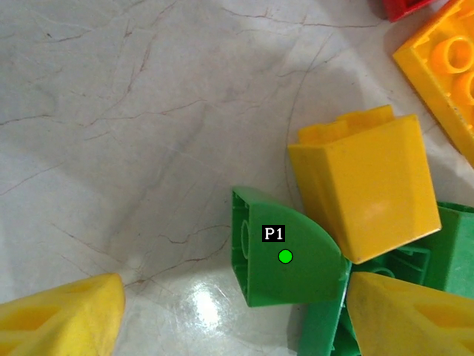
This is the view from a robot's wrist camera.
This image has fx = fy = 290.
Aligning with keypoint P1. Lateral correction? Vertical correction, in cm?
Right 1.4 cm, then up 1.5 cm.

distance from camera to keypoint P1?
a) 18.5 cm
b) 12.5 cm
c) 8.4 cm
c

